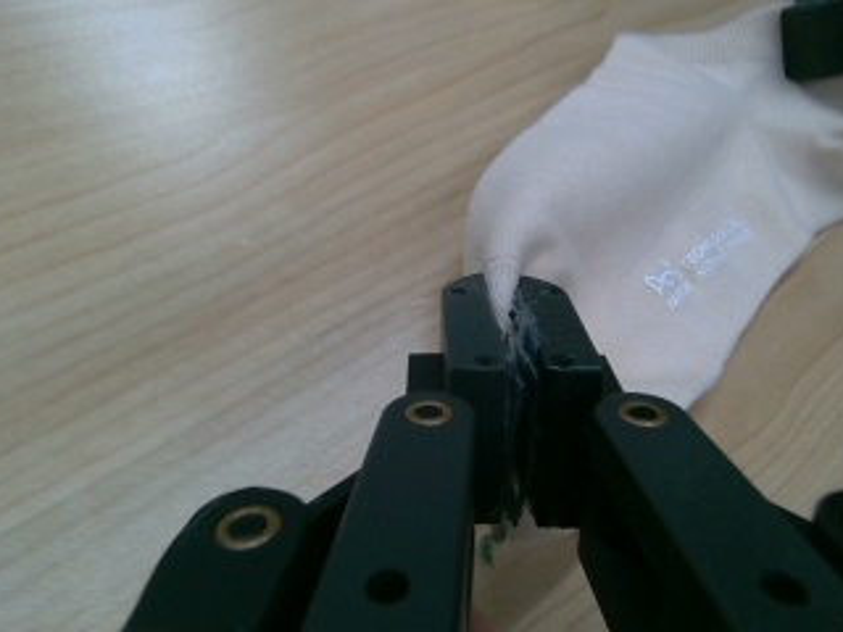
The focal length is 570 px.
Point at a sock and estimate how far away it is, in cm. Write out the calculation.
Location: (662, 196)
Opposite edges: (567, 97), (772, 287)
Size in the image = sqrt((772 - 567)^2 + (287 - 97)^2) = 280 px
Real size ≈ 7.7 cm
Distance from the camera = focal length * real size / size in the image = 570 * 7.7 / 280 = 15.7 cm
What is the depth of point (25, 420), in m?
0.109
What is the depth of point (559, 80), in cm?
19.3
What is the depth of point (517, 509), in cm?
8.7
